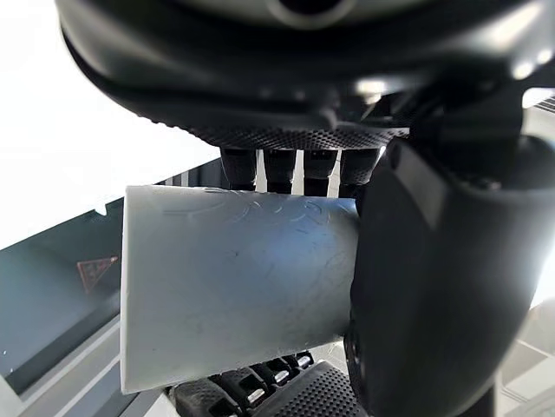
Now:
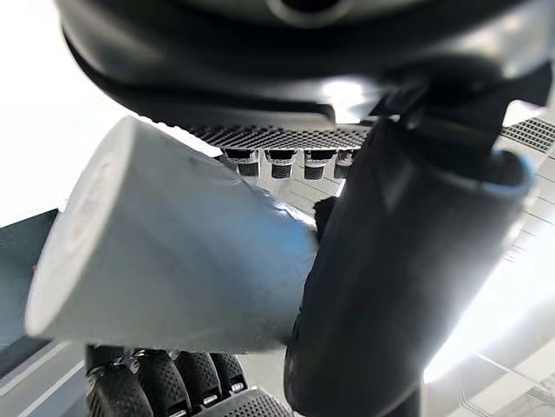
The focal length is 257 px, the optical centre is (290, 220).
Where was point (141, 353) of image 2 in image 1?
hidden
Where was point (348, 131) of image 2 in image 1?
on the gripper
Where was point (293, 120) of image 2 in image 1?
on the gripper
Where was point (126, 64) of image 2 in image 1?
on the gripper
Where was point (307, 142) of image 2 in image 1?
on the gripper
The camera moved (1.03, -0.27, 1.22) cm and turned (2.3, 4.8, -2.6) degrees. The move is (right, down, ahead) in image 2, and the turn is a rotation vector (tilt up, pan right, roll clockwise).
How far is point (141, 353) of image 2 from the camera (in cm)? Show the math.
In image 1: hidden, so can't triangulate
Estimated depth ≈ 14.8 cm
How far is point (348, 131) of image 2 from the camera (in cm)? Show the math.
In image 1: it moves with the camera, so can't triangulate
Estimated depth ≈ 6.4 cm
